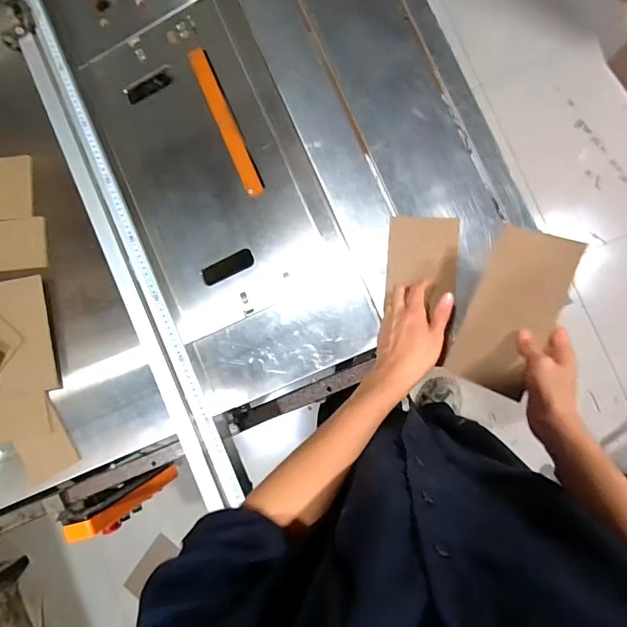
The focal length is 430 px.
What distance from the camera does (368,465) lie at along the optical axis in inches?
16.69

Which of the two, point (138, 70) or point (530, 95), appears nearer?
point (138, 70)

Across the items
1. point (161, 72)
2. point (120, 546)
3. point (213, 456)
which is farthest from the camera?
point (120, 546)

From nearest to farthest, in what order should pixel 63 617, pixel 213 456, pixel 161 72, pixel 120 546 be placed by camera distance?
pixel 213 456, pixel 161 72, pixel 120 546, pixel 63 617

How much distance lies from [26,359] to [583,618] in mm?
792

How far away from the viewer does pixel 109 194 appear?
2.203ft

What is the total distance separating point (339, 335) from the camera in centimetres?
64.6

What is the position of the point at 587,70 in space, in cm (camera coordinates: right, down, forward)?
(78.7, -69.8, 124.0)

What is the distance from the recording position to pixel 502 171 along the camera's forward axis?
0.611 meters

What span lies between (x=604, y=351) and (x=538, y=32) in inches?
38.57

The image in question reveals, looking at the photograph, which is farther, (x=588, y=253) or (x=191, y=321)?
(x=588, y=253)

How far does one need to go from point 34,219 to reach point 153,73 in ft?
1.036

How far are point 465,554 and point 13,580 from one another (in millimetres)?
1839

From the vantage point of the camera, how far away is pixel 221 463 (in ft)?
2.071

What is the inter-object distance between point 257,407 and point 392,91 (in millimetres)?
543

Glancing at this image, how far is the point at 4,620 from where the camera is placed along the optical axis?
1442 mm

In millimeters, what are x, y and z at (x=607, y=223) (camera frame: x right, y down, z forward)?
(869, -268, 1278)

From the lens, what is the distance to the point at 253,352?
0.675 metres

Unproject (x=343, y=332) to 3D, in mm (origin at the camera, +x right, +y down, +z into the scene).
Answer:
(45, 29, 644)

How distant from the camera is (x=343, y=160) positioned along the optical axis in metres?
0.650

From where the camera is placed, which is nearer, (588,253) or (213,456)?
(213,456)

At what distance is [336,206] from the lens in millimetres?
647

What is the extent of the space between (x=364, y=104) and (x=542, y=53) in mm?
1020
